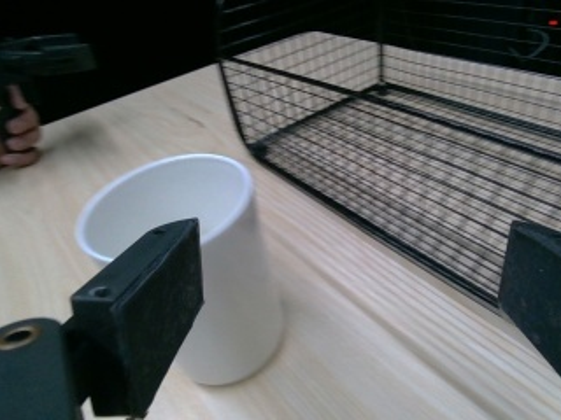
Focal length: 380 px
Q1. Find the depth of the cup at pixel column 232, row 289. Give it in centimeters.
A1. ~16.2 cm

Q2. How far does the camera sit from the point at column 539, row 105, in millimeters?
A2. ~370 mm

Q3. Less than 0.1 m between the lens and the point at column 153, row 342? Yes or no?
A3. yes

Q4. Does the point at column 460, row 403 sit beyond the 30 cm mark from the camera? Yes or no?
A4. no

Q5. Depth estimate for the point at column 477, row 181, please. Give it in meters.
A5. ~0.297 m

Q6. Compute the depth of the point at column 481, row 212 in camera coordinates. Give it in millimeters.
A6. ~269 mm

